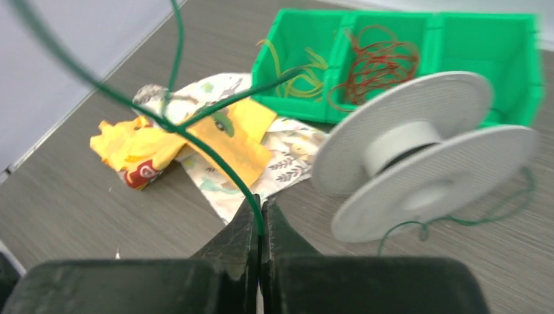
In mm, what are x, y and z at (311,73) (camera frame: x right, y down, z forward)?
(59, -142, 558)

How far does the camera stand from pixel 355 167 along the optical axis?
354mm

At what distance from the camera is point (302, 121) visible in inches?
20.26

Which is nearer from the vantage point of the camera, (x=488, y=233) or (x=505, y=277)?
(x=505, y=277)

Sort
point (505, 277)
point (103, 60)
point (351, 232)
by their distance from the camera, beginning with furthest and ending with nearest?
point (103, 60), point (505, 277), point (351, 232)

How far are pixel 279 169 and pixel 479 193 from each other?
0.249m

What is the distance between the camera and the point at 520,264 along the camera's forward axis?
1.180 ft

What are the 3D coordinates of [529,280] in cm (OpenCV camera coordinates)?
(27.5, 13.4, 35.1)

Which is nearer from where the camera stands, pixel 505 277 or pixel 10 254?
pixel 505 277

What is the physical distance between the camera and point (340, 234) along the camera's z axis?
328 millimetres

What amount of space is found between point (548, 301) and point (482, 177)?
0.524 feet

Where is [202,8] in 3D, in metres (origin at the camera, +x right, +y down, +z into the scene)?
(-0.172, -0.339, 0.740)

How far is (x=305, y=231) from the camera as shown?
0.427 meters

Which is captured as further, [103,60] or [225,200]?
[103,60]

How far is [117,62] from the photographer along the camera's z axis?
0.704 meters

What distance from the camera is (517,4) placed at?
0.509 meters

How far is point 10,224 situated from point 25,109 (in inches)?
9.88

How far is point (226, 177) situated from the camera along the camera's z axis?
19.10 inches

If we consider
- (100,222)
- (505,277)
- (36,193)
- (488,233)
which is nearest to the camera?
(505,277)

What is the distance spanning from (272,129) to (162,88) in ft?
0.799

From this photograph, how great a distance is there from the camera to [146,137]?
1.756 feet

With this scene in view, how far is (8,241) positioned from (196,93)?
400 mm

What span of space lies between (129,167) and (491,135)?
0.456 meters
